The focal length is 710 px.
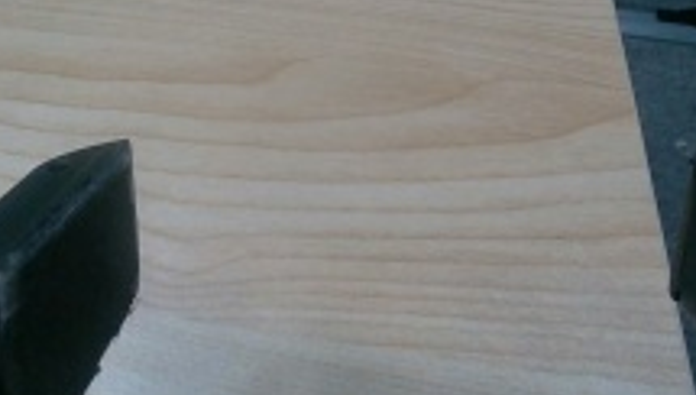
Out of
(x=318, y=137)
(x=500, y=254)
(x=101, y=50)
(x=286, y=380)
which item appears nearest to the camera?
(x=286, y=380)

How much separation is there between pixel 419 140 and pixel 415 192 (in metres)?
0.018

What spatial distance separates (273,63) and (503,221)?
8.0 centimetres

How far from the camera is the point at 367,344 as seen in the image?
0.458 feet

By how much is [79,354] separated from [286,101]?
0.381 ft

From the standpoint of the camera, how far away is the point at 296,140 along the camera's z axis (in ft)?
0.583

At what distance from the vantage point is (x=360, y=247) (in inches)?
6.12

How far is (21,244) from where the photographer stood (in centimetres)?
6.9

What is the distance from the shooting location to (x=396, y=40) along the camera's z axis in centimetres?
20.7

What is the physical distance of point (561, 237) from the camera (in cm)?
15.9

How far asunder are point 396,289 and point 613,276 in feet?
0.153

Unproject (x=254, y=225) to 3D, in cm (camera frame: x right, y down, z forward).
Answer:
(-2.1, 0.6, 15.9)

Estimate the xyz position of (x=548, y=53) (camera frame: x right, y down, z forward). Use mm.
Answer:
(59, -42, 205)

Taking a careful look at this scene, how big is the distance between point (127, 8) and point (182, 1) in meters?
0.017

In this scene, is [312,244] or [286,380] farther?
[312,244]

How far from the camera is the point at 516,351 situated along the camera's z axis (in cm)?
14.0

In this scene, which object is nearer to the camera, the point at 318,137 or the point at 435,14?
the point at 318,137

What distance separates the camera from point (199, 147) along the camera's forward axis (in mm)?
175

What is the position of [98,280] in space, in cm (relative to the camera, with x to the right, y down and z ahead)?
(-3.0, 1.0, 8.5)

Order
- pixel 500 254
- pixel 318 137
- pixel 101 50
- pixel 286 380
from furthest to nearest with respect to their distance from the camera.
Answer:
pixel 101 50 → pixel 318 137 → pixel 500 254 → pixel 286 380

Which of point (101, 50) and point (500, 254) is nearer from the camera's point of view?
point (500, 254)

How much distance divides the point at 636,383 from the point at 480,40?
111 mm

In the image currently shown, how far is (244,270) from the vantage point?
0.151m
